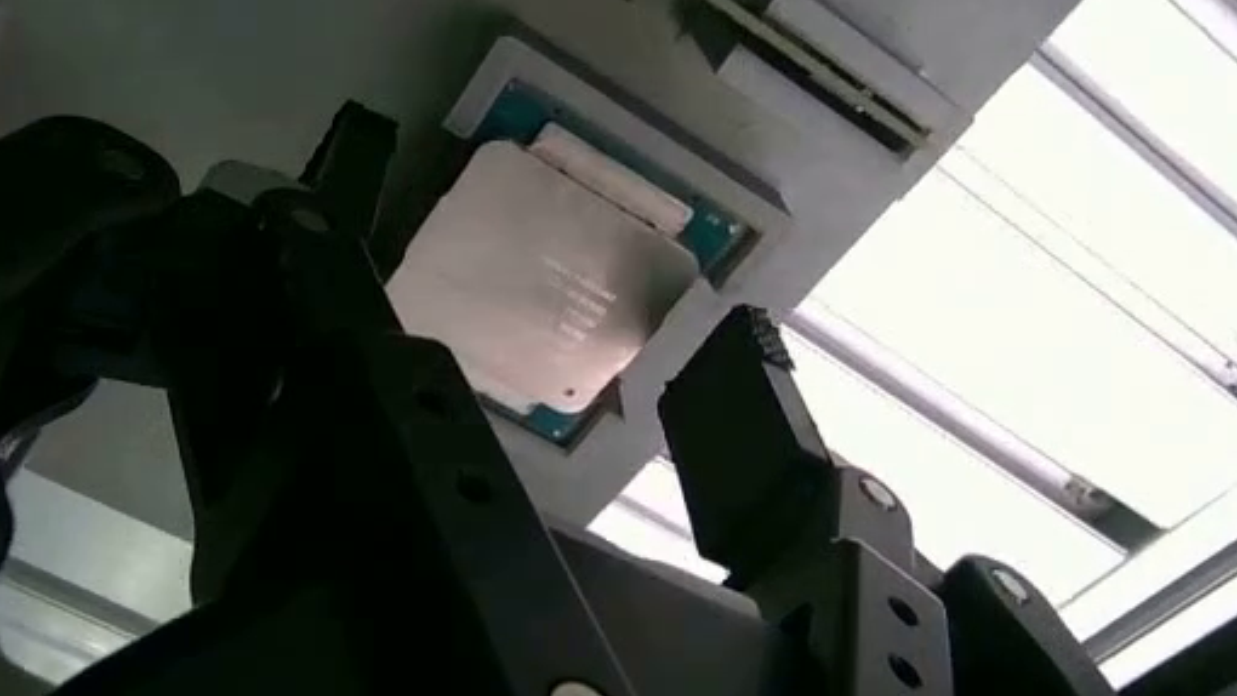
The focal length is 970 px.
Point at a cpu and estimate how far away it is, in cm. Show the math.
Position in the image: (554, 294)
Edge pixels: (432, 209), (635, 360)
Size in pixels = √((635 - 432)² + (360 - 209)²) = 253 px
Actual size ≈ 4.4 cm
Depth = focal length · actual size / size in pixels = 970 · 4.4 / 253 = 16.9 cm
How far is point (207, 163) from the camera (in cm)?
16.6
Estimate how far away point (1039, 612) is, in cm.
11.2
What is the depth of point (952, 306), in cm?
18.5
